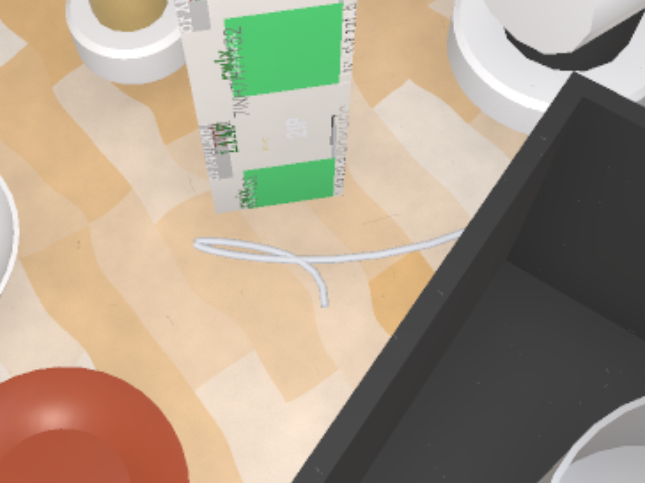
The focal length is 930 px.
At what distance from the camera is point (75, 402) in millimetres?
498

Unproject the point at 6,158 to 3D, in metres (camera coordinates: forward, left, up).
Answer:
(0.574, 0.198, 0.052)

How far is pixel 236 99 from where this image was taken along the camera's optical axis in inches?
17.95

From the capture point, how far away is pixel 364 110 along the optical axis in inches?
23.33

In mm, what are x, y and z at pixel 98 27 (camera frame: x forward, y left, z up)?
(575, 139, 133)

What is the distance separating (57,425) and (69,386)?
22mm

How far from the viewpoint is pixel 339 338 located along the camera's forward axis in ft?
1.729

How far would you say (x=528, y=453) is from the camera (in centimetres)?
49.8

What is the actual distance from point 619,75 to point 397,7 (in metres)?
0.152

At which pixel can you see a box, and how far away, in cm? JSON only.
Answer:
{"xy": [264, 27], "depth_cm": 41.0}

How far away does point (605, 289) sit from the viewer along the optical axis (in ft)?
1.664

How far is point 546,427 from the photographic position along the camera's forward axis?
0.504 m

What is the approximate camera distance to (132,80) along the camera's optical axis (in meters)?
0.591
